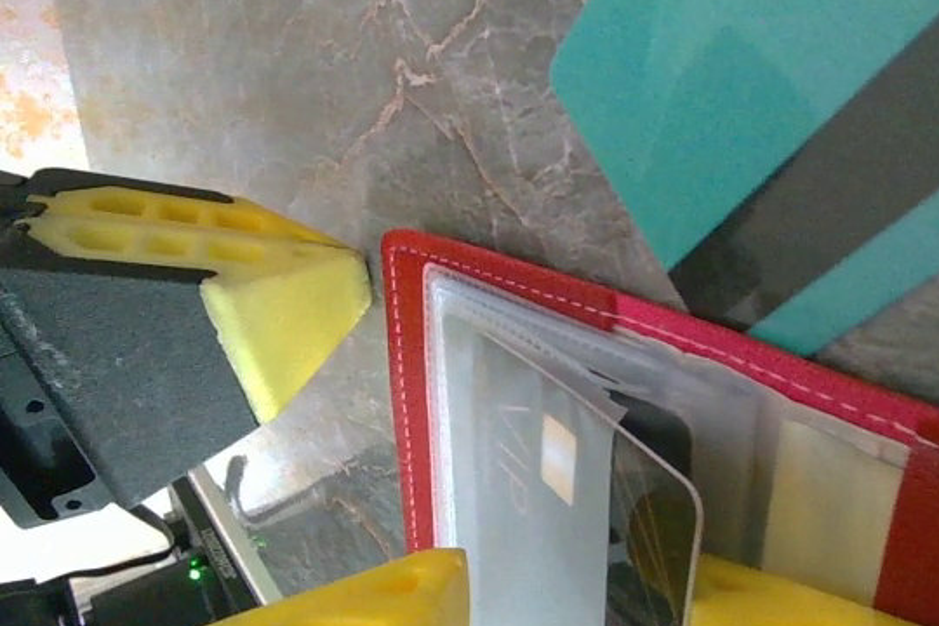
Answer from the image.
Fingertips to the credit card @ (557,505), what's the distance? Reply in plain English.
That's about 12mm.
